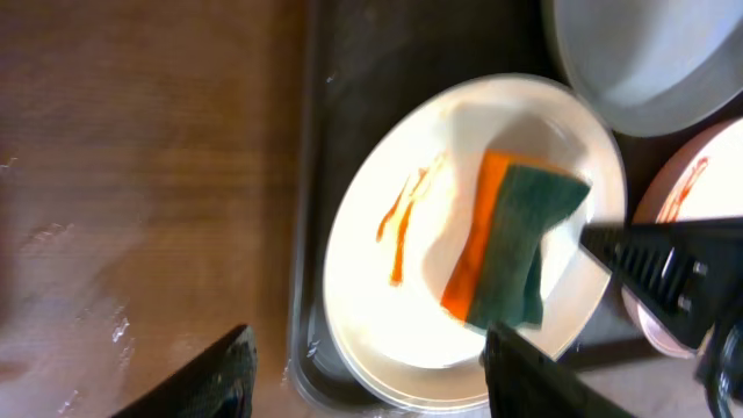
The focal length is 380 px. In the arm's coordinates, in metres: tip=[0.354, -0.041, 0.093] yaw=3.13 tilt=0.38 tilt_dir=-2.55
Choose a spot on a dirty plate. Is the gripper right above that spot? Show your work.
Dirty plate: at (409, 350)
Where the gripper would land: (307, 231)
Error right in the picture ≈ 0.058 m
Error up in the picture ≈ -0.079 m
Picture right, in the arm's axes = (cos(yaw), sin(yaw)) = (cos(3.13), sin(3.13)) = (-1.000, 0.012)
Picture up, in the arm's axes = (-sin(yaw), cos(yaw)) = (-0.012, -1.000)
Move = error right × picture right + error up × picture up = 0.058 × (-1.000, 0.012) + (-0.079) × (-0.012, -1.000) = (-0.057, 0.080) m
Goal = tip + move = (0.354, -0.041) + (-0.057, 0.080) = (0.297, 0.039) m
Distance to move = √((-0.057)² + 0.080²) = 0.098 m
Lined up (within 0.02 m)? 0.098 ≥ 0.02, so no
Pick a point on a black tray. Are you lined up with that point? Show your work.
Black tray: at (392, 50)
Where the gripper would land: (307, 231)
Error right in the picture ≈ 0.043 m
Error up in the picture ≈ 0.087 m
Picture right, in the arm's axes = (cos(yaw), sin(yaw)) = (cos(3.13), sin(3.13)) = (-1.000, 0.012)
Picture up, in the arm's axes = (-sin(yaw), cos(yaw)) = (-0.012, -1.000)
Move = error right × picture right + error up × picture up = 0.043 × (-1.000, 0.012) + 0.087 × (-0.012, -1.000) = (-0.044, -0.086) m
Goal = tip + move = (0.354, -0.041) + (-0.044, -0.086) = (0.310, -0.127) m
Distance to move = √((-0.044)² + (-0.086)²) = 0.097 m
Lined up (within 0.02 m)? 0.097 ≥ 0.02, so no
